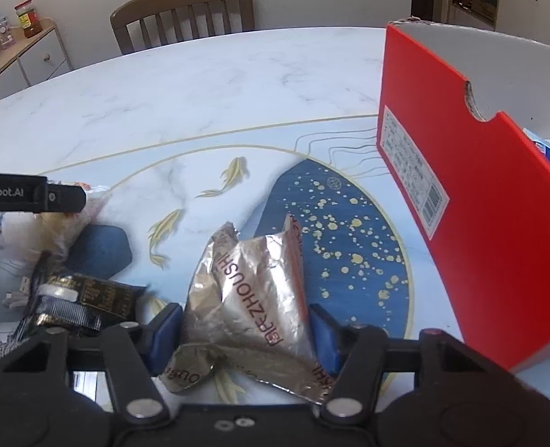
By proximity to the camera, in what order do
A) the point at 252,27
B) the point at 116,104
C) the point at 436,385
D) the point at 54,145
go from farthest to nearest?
the point at 252,27, the point at 116,104, the point at 54,145, the point at 436,385

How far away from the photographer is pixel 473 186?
0.479ft

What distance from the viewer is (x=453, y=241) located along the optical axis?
17.4 cm

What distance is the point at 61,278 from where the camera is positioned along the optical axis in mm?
154

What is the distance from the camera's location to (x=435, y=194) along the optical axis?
7.40 inches

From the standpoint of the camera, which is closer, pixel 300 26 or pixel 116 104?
pixel 116 104

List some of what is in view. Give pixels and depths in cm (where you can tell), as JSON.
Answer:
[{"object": "black packet", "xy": [89, 298], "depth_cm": 15.4}, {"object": "cable plug", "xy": [19, 297]}, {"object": "crumpled silver foil packet", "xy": [253, 284], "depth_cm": 12.6}, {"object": "patterned mat", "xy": [344, 230], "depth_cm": 22.1}, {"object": "open red box", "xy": [503, 216], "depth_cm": 12.4}]

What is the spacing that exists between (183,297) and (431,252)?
15.8 cm

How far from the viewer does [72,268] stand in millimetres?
209

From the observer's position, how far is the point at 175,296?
0.637ft

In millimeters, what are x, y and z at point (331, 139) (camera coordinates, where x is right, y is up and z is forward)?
(50, 72, 285)

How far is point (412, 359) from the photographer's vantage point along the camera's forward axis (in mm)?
80

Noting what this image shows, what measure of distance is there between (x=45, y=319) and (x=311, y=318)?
13.6cm

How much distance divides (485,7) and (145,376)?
9.526 feet

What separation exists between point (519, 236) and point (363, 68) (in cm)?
33.6

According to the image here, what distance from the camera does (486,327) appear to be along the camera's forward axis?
0.463 ft

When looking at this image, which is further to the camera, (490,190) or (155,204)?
(155,204)

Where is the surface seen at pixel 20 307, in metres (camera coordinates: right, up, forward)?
(-0.173, -0.057, 0.179)
